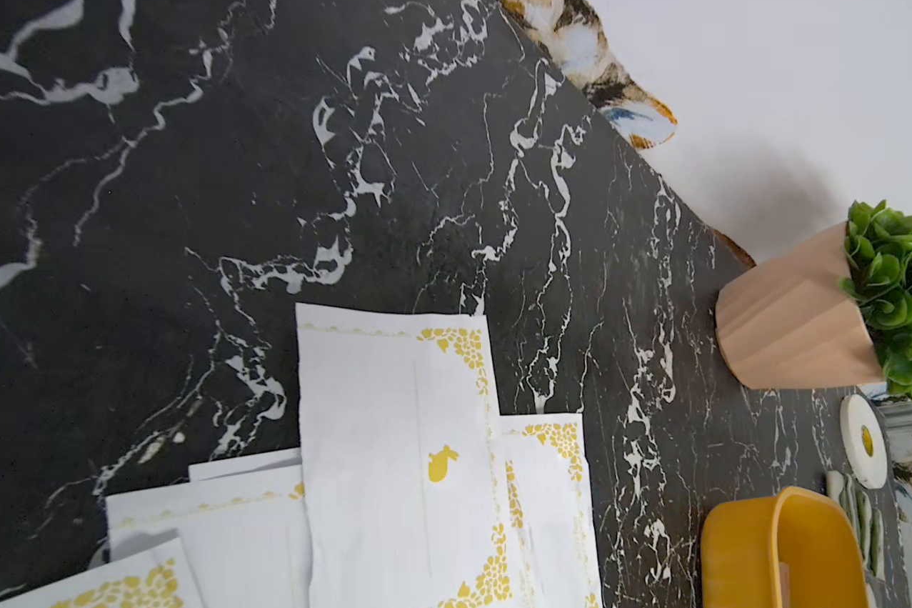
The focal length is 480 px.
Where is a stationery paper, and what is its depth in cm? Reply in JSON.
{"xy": [398, 381], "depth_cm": 23.5}
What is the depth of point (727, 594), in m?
0.342
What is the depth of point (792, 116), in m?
0.423
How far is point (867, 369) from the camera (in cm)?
38.0
